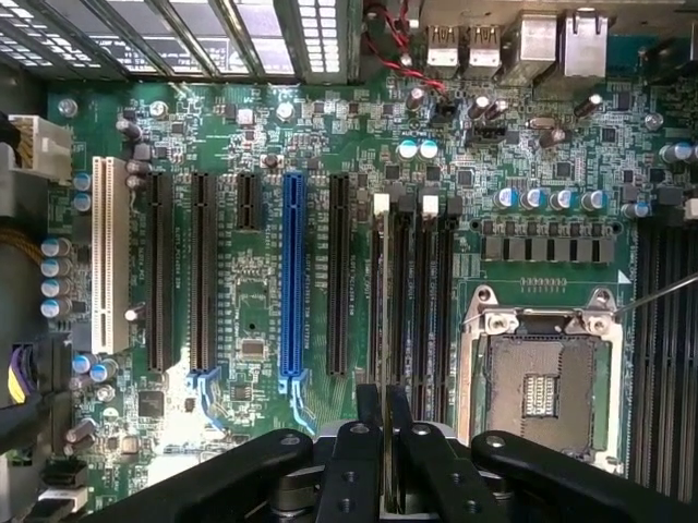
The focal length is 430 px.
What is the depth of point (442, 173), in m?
0.199
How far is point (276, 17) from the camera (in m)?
0.143
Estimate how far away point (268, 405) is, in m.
0.202
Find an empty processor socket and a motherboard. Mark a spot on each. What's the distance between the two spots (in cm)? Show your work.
Empty processor socket: at (540, 382), depth ≈ 20.0 cm
Motherboard: at (251, 153), depth ≈ 19.8 cm
Gap in the image plane ≈ 17.2 cm
Depth gap = 20.0 - 19.8 = 0.2 cm
Distance = √(gap in the image plane² + depth gap²) = √(17.2² + 0.2²) = 17.2 cm
